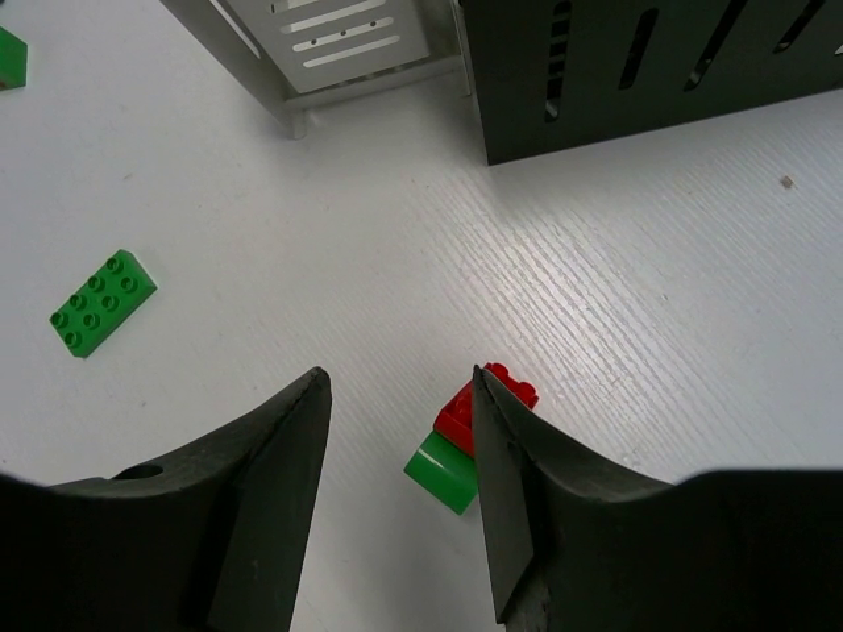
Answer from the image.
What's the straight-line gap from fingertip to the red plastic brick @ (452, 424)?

7.6 cm.

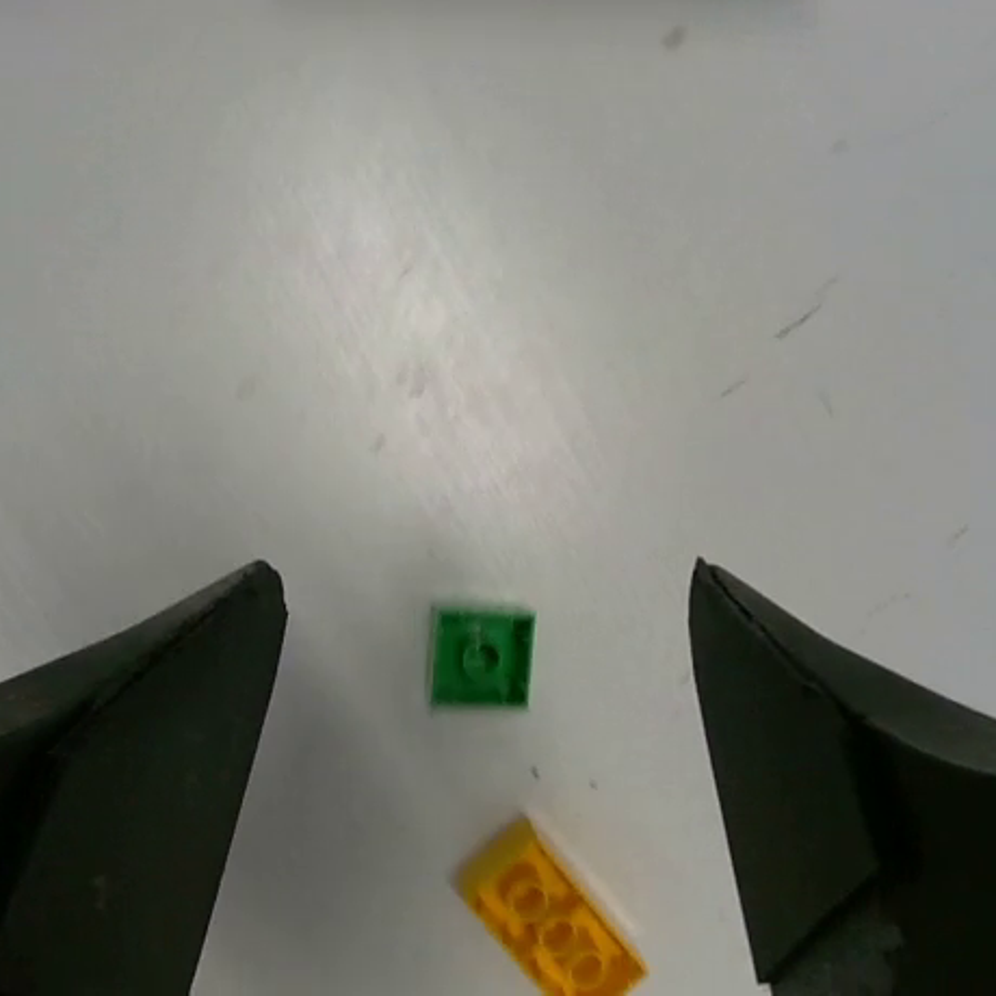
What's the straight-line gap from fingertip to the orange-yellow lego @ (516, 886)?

17.5 cm.

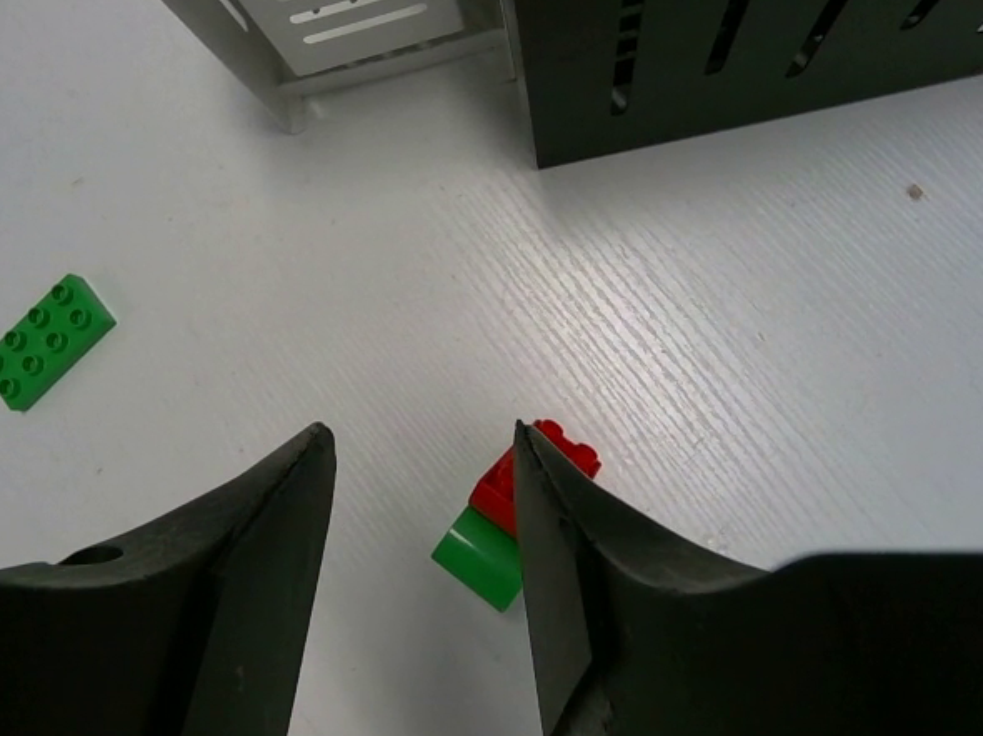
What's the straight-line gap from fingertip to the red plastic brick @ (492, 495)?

7.6 cm.

